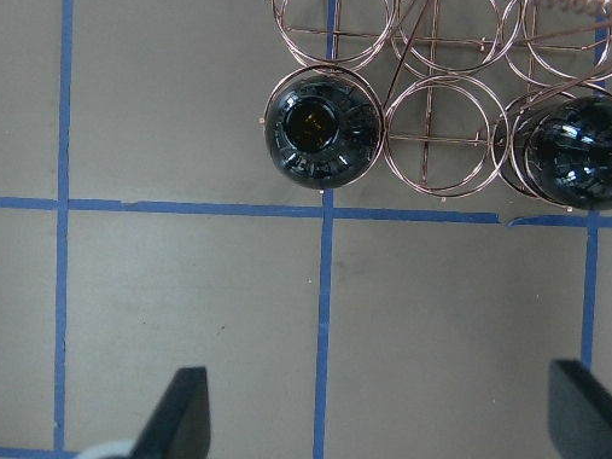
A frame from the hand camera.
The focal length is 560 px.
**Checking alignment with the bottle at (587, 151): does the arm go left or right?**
right

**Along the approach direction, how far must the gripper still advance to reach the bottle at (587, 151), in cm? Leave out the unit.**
16.6

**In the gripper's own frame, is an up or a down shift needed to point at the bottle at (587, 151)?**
up

